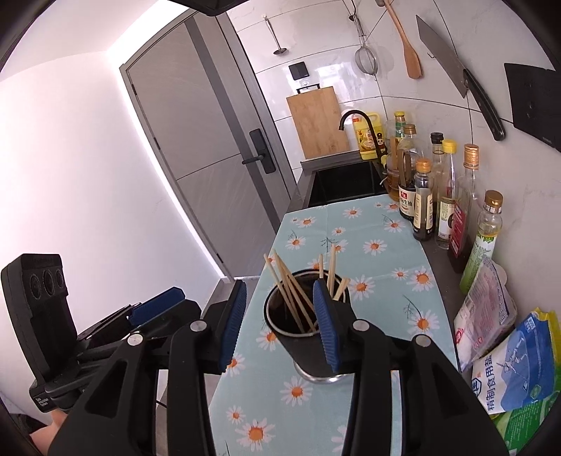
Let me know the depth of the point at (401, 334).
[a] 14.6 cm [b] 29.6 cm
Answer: b
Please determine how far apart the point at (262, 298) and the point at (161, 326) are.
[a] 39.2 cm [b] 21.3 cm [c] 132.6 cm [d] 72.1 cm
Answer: a
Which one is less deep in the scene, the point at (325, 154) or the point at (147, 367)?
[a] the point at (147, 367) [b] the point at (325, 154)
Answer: a
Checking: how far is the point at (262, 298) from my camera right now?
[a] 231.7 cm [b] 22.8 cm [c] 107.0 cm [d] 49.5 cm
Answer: d
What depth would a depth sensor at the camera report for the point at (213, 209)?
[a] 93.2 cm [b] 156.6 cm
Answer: b
